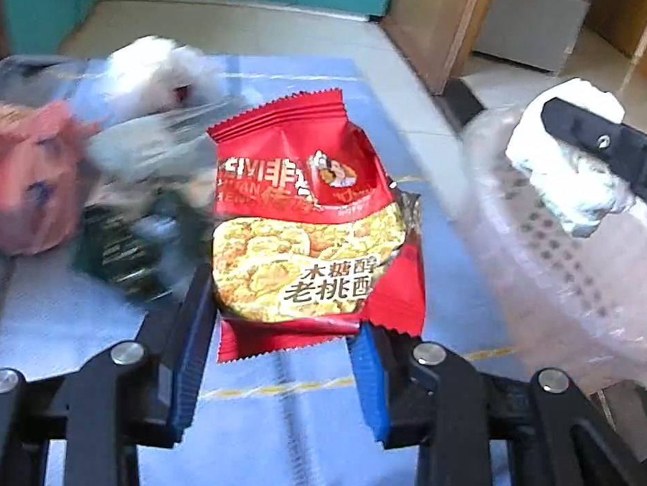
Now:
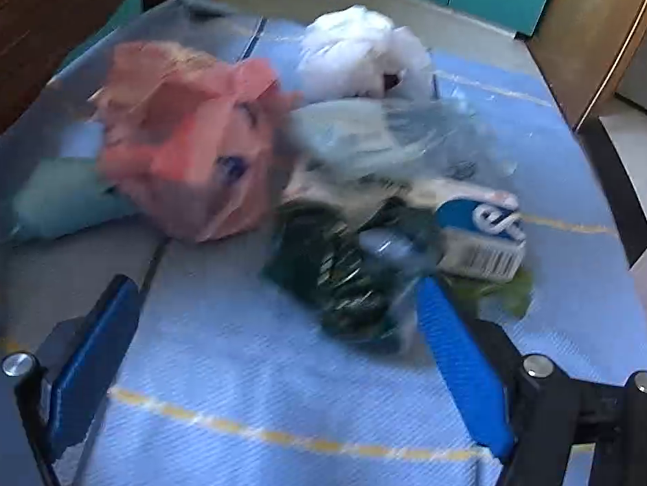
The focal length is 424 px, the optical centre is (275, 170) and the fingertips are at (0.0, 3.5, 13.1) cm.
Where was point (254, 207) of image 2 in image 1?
[68, 219]
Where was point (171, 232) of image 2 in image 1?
[11, 251]
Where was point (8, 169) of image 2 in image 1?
out of view
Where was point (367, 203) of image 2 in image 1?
[147, 197]
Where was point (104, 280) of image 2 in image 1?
out of view
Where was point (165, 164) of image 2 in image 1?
out of view
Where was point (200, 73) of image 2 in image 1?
[17, 122]
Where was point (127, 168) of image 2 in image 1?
out of view
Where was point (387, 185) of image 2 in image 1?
[170, 181]
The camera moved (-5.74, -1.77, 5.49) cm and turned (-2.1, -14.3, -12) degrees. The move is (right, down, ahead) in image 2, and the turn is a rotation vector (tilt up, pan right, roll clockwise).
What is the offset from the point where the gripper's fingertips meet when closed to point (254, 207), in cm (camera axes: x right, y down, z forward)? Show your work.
In image 1: (68, 219)
Lens distortion: too large to triangulate
Depth ≈ 21.2 cm
Right of the camera = (x − centre x) × depth ÷ focal length = (254 − 275) × 21.2 ÷ 424 = -1.1 cm
Down from the camera = (y − centre y) × depth ÷ focal length = (207 − 170) × 21.2 ÷ 424 = 1.8 cm
Offset = (right, down, depth) − fingertips = (-1.1, 1.8, 21.2) − (0.0, 3.5, 13.1) = (-1.1, -1.7, 8.1) cm
Between the fingers? no
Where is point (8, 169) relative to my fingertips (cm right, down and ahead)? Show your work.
In image 1: out of view, so can't triangulate
Depth ≈ 20.4 cm
Right of the camera ≈ -15.0 cm
Down from the camera ≈ -0.1 cm
Offset = (right, down, depth) − fingertips = (-15.0, -0.1, 20.4) − (0.0, 3.5, 13.1) = (-15.0, -3.6, 7.3) cm
Between the fingers? no
